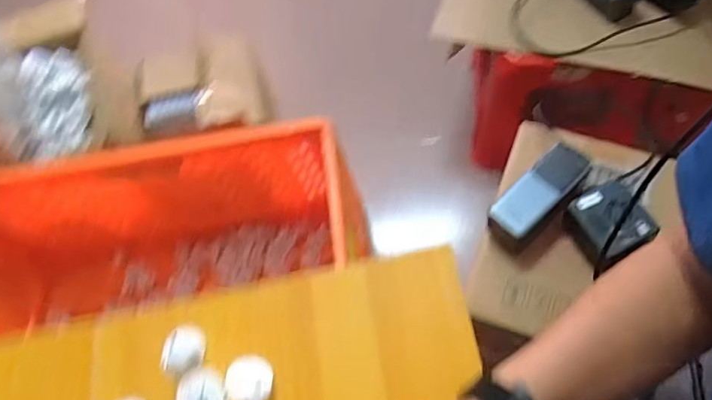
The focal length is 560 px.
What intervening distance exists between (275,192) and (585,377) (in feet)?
2.167

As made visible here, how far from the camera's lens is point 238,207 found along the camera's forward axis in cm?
96.7

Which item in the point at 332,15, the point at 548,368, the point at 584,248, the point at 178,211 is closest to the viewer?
the point at 548,368

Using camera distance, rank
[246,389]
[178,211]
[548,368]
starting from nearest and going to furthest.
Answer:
[548,368], [246,389], [178,211]

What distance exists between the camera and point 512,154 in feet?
2.342

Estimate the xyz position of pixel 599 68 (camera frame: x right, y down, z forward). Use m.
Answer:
(0.359, -0.195, 0.787)

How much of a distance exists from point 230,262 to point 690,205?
2.579ft

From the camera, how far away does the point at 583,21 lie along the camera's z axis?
31.84 inches

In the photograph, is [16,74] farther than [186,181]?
Yes

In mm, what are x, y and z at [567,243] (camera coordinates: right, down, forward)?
(246, 50, 624)

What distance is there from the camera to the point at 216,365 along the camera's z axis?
45.5 cm

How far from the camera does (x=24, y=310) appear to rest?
989 mm

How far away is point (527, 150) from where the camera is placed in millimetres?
706

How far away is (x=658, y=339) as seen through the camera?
361 millimetres

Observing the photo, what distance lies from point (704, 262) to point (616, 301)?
0.205 ft

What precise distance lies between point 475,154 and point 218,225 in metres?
0.467

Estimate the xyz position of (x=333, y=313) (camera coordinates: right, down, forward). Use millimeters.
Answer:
(-17, 92, 460)

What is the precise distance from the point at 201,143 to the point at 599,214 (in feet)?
1.765

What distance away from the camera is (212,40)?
1425mm

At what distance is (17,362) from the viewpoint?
20.13 inches

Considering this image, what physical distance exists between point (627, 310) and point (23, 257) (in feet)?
3.078

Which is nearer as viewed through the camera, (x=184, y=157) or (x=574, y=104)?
(x=184, y=157)

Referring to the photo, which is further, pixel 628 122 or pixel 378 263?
pixel 628 122
